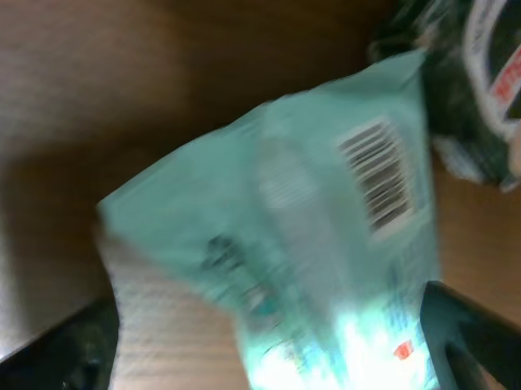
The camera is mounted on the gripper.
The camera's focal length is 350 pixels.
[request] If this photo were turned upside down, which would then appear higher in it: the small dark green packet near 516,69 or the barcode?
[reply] the barcode
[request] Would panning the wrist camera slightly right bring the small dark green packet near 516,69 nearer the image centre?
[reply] yes
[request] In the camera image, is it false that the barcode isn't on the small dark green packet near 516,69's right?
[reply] no
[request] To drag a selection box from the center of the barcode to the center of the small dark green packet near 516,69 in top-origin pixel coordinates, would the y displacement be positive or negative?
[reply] negative
